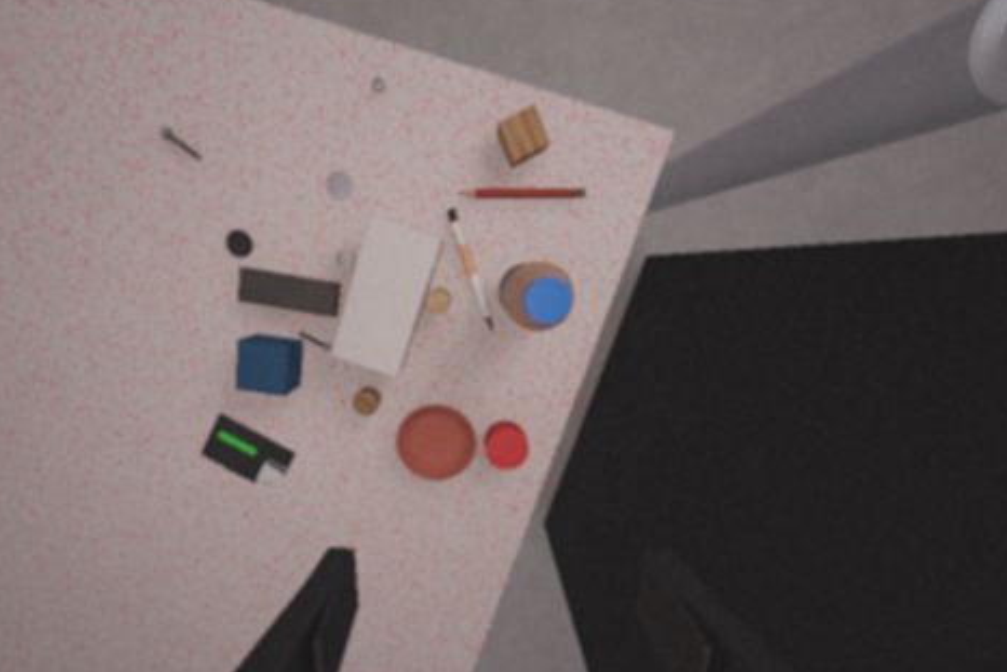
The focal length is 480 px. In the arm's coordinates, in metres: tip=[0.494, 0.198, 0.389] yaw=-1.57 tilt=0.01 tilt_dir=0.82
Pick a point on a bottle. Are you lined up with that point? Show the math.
Bottle: at (539, 297)
Going straight down, the gripper lands at: (475, 359)
Offset right in the image ≈ 0.038 m
Offset up in the image ≈ 0.065 m
Image right, in the arm's axes = (cos(yaw), sin(yaw)) = (cos(-1.57), sin(-1.57)) = (0.001, -1.000)
Image up, in the arm's axes = (-sin(yaw), cos(yaw)) = (1.000, 0.001)
Move = offset right × image right + offset up × image up = 0.038 × (0.001, -1.000) + 0.065 × (1.000, 0.001) = (0.065, -0.038) m
Target = tip + move = (0.494, 0.198) + (0.065, -0.038) = (0.559, 0.160) m
Length of the move = √(0.065² + (-0.038)²) = 0.075 m
Lined up (within 0.02 m)? 0.075 ≥ 0.02, so no
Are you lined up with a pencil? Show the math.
Pencil: at (470, 266)
Going straight down, the gripper lands at: (475, 359)
Offset right in the image ≈ -0.006 m
Offset up in the image ≈ 0.084 m
Image right, in the arm's axes = (cos(yaw), sin(yaw)) = (cos(-1.57), sin(-1.57)) = (0.001, -1.000)
Image up, in the arm's axes = (-sin(yaw), cos(yaw)) = (1.000, 0.001)
Move = offset right × image right + offset up × image up = -0.006 × (0.001, -1.000) + 0.084 × (1.000, 0.001) = (0.084, 0.006) m
Target = tip + move = (0.494, 0.198) + (0.084, 0.006) = (0.578, 0.204) m
Length of the move = √(0.084² + 0.006²) = 0.084 m
Lined up (within 0.02 m)? 0.084 ≥ 0.02, so no
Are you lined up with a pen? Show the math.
Pen: at (526, 193)
Going straight down, the gripper lands at: (475, 359)
Offset right in the image ≈ 0.041 m
Offset up in the image ≈ 0.143 m
Image right, in the arm's axes = (cos(yaw), sin(yaw)) = (cos(-1.57), sin(-1.57)) = (0.001, -1.000)
Image up, in the arm's axes = (-sin(yaw), cos(yaw)) = (1.000, 0.001)
Move = offset right × image right + offset up × image up = 0.041 × (0.001, -1.000) + 0.143 × (1.000, 0.001) = (0.143, -0.041) m
Target = tip + move = (0.494, 0.198) + (0.143, -0.041) = (0.637, 0.157) m
Length of the move = √(0.143² + (-0.041)²) = 0.149 m
Lined up (within 0.02 m)? 0.149 ≥ 0.02, so no
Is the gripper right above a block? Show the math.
Block: at (387, 294)
Going straight down, the gripper lands at: (475, 359)
Offset right in the image ≈ -0.072 m
Offset up in the image ≈ 0.062 m
Image right, in the arm's axes = (cos(yaw), sin(yaw)) = (cos(-1.57), sin(-1.57)) = (0.001, -1.000)
Image up, in the arm's axes = (-sin(yaw), cos(yaw)) = (1.000, 0.001)
Move = offset right × image right + offset up × image up = -0.072 × (0.001, -1.000) + 0.062 × (1.000, 0.001) = (0.062, 0.072) m
Target = tip + move = (0.494, 0.198) + (0.062, 0.072) = (0.556, 0.270) m
Length of the move = √(0.062² + 0.072²) = 0.095 m
Lined up (within 0.02 m)? 0.095 ≥ 0.02, so no
